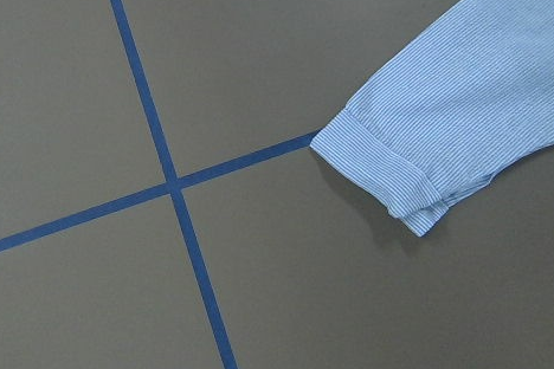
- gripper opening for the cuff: 3.9 centimeters
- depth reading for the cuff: 45.2 centimeters
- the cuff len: 11.4 centimeters
